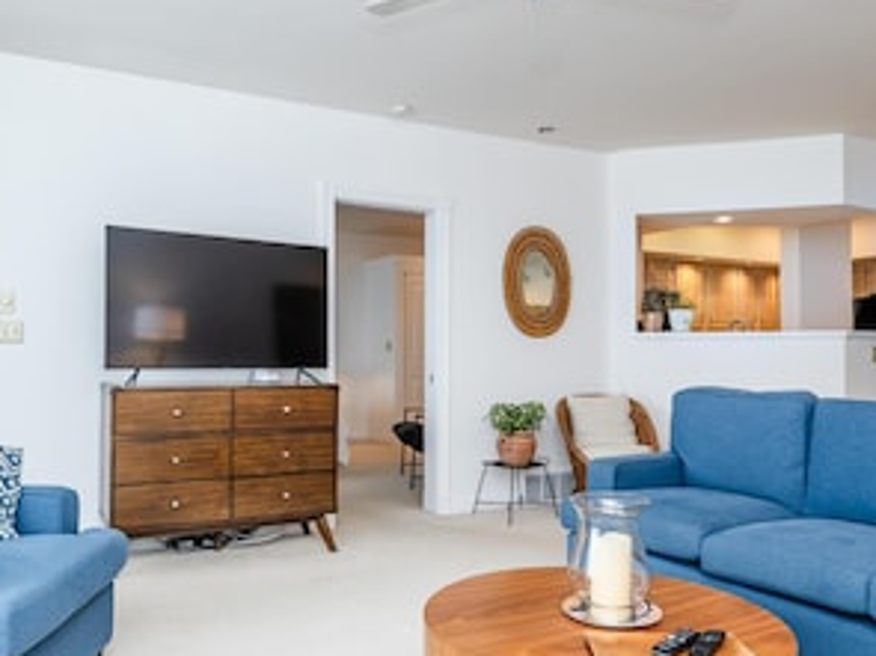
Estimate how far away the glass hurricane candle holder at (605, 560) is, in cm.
208.2
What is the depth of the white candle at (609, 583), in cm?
207.0
